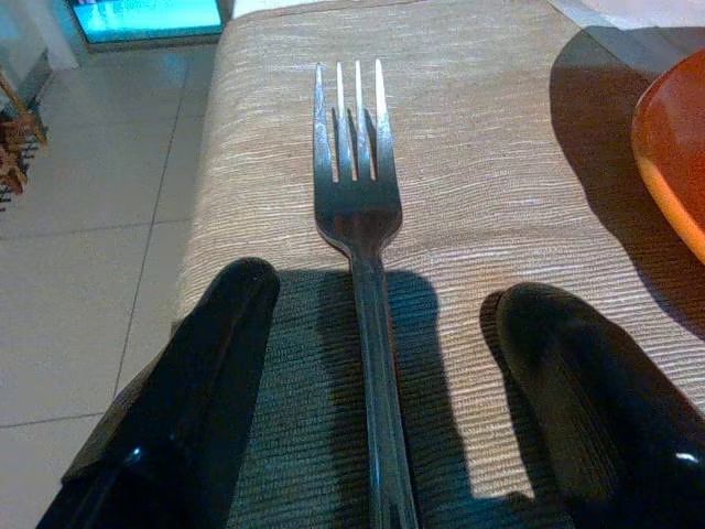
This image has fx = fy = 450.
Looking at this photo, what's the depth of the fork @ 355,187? around 125 mm
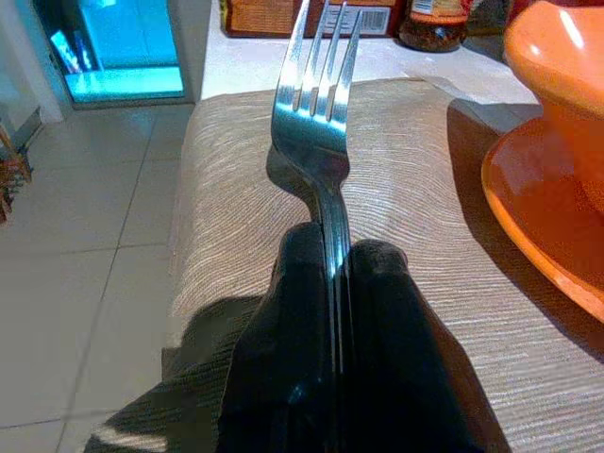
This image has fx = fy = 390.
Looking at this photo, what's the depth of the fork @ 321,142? around 143 mm
